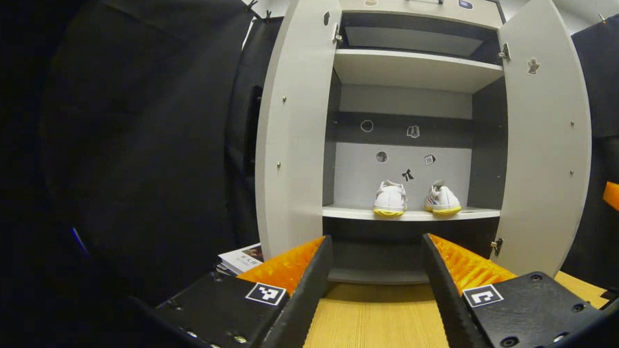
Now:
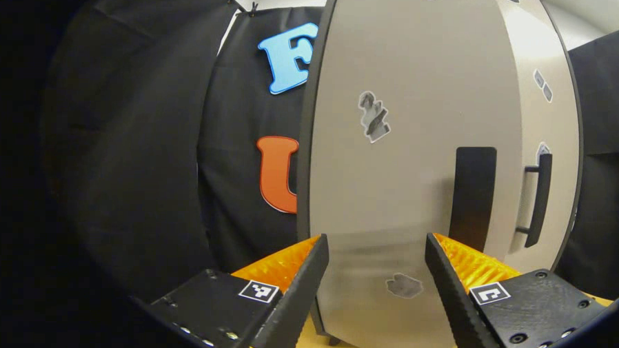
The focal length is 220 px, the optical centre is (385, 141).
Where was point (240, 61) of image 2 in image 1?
[259, 63]
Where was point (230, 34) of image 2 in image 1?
[249, 38]
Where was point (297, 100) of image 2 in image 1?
hidden
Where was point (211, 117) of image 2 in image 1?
[237, 108]
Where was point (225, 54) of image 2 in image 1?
[245, 55]
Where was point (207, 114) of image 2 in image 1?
[232, 105]
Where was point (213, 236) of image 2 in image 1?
[232, 206]
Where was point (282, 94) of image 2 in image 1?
hidden
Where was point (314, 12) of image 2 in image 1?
hidden
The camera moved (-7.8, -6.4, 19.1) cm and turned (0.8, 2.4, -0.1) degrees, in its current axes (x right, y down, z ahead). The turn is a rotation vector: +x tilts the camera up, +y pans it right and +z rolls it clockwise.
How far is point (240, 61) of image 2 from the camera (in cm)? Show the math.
Match in image 1: (259, 63)
Lens distortion: too large to triangulate
Depth ≈ 72.5 cm
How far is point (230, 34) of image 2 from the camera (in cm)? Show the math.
Match in image 1: (249, 38)
Lens distortion: too large to triangulate
Depth ≈ 70.2 cm
